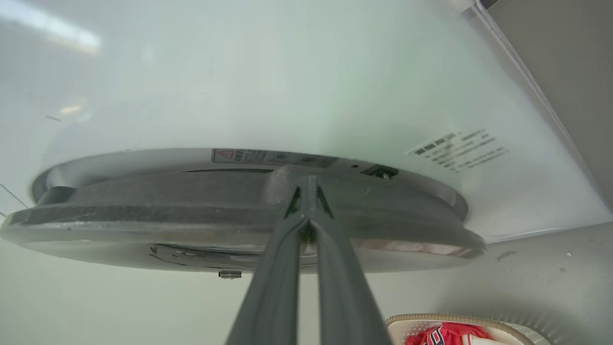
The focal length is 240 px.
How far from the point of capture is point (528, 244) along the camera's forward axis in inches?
17.94

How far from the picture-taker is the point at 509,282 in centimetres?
46.7

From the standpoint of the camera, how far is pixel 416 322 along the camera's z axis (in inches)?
19.58

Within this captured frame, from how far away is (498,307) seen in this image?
1.543 ft

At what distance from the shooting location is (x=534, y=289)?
431 mm

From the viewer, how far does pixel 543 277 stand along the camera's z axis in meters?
0.425

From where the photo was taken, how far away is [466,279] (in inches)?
20.89

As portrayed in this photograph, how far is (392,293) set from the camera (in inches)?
26.23

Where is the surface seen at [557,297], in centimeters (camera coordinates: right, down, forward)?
(46.7, 23.4, 40.2)

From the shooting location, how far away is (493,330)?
0.359 m
